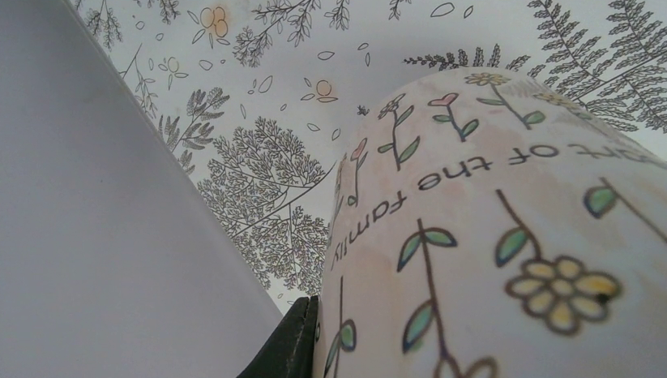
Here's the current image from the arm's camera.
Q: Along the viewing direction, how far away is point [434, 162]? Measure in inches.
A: 3.0 inches
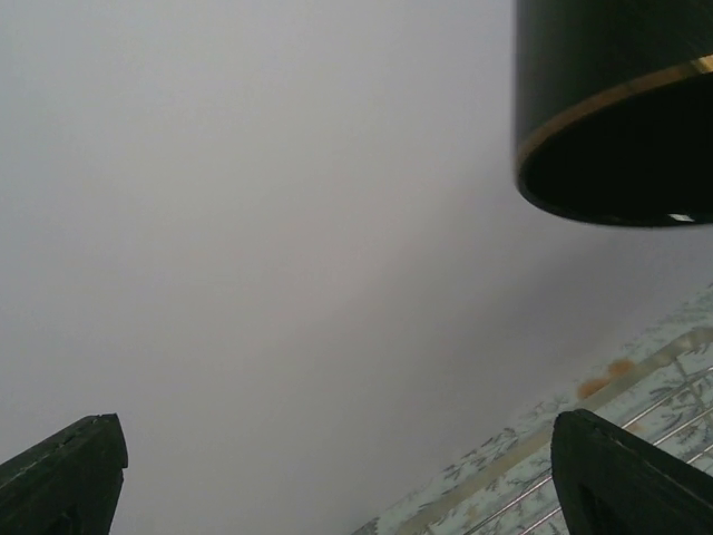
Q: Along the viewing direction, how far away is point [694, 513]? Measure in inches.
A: 2.4 inches
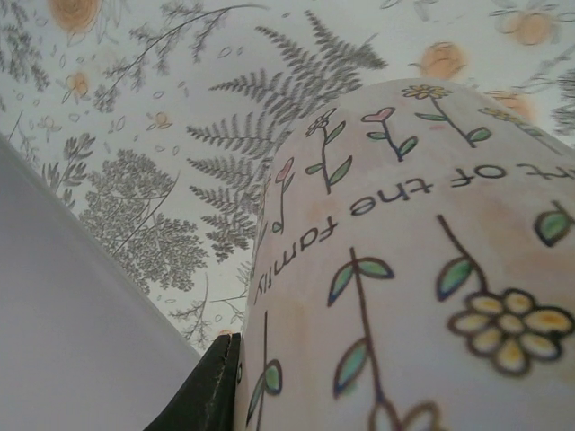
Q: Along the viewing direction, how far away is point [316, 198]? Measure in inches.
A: 3.4 inches
